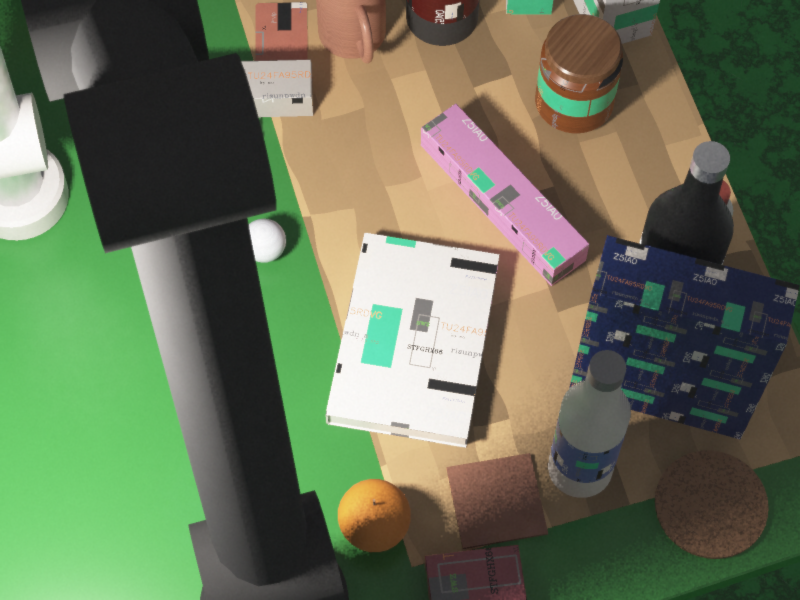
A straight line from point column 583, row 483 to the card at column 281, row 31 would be 0.59 m long.
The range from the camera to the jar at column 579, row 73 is 1.72 m.
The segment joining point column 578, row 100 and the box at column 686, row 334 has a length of 0.34 m.
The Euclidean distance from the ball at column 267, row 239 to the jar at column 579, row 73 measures 0.34 m.
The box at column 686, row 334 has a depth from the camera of 1.51 m.
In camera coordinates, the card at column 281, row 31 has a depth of 1.86 m.
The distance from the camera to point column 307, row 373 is 1.69 m.
